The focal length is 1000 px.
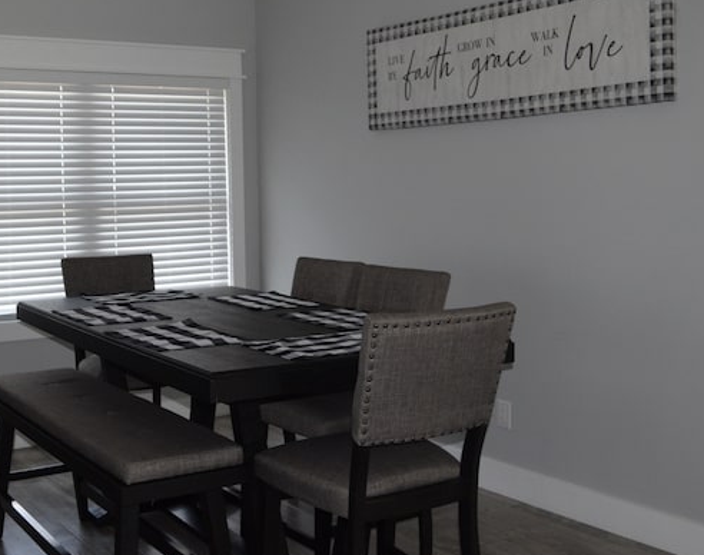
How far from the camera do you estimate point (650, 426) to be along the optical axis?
353 cm

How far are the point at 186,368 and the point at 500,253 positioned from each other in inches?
73.7

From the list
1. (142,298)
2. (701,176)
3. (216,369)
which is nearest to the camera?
(216,369)

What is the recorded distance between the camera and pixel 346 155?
16.1 feet

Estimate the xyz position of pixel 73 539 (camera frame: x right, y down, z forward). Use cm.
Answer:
(-102, 96, 361)

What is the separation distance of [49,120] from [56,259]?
27.5 inches

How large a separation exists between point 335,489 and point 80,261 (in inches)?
87.9

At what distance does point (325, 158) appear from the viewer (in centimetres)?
507

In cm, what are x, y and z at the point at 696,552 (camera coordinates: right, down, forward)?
(116, 93, 339)

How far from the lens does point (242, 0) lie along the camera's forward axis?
215 inches

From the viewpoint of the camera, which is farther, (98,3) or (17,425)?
(98,3)

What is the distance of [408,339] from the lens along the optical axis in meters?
2.41

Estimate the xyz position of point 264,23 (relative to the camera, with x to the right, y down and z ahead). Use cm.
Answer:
(-48, -140, 546)

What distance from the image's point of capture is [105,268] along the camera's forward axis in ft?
14.4

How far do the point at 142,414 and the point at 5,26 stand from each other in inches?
98.2

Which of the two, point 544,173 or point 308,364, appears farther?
point 544,173

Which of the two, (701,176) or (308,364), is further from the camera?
(701,176)

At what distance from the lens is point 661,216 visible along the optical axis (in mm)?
3426

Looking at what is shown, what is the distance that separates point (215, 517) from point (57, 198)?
108 inches

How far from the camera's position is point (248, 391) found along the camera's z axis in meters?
2.49

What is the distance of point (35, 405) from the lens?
3275 millimetres

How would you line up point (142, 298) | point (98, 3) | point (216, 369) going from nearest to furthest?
point (216, 369) → point (142, 298) → point (98, 3)

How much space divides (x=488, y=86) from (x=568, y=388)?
4.04 ft
